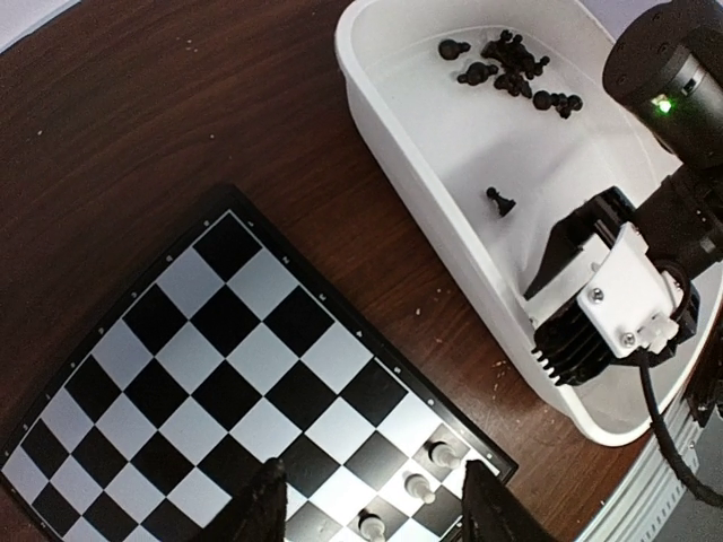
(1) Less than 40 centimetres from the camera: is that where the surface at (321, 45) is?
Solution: yes
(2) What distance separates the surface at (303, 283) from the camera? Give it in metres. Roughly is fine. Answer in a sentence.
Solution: The surface at (303, 283) lies at roughly 0.23 metres from the camera.
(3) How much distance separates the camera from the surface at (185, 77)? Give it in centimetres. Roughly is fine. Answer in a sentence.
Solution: The range from the camera to the surface at (185, 77) is 24 centimetres.
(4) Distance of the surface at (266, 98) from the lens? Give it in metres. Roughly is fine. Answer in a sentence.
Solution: The estimated depth of the surface at (266, 98) from the camera is 0.25 metres.
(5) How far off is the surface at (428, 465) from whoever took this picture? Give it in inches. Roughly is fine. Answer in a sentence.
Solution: In this image, the depth of the surface at (428, 465) is roughly 9 inches.
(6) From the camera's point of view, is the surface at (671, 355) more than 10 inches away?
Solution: no
